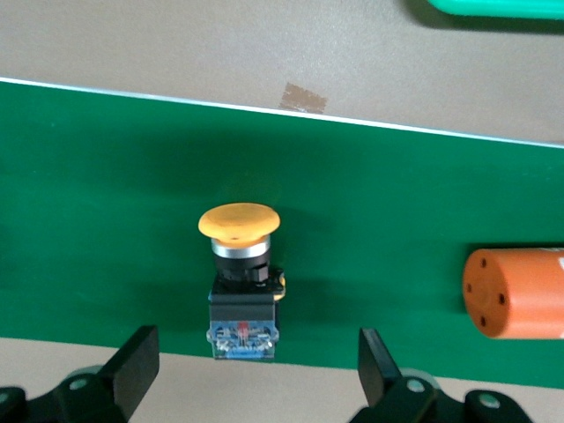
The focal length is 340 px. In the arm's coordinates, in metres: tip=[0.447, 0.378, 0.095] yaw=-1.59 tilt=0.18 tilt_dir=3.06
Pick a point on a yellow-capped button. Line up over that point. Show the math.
Yellow-capped button: pixel (240, 225)
Spot straight below the gripper: (262, 334)
Error right in the image ~ -0.009 m
Error up in the image ~ 0.053 m
Image right, in the arm's axes = (cos(yaw), sin(yaw)) = (cos(-1.59), sin(-1.59)) = (-0.019, -1.000)
Image up, in the arm's axes = (-sin(yaw), cos(yaw)) = (1.000, -0.019)
Move = error right * image right + error up * image up = -0.009 * (-0.019, -1.000) + 0.053 * (1.000, -0.019) = (0.053, 0.008) m
Goal = tip + move = (0.447, 0.378) + (0.053, 0.008) = (0.500, 0.386) m
Distance to move = sqrt(0.053**2 + 0.008**2) = 0.054 m
Lined up before the move (within 0.02 m)? 0.054 >= 0.02, so no
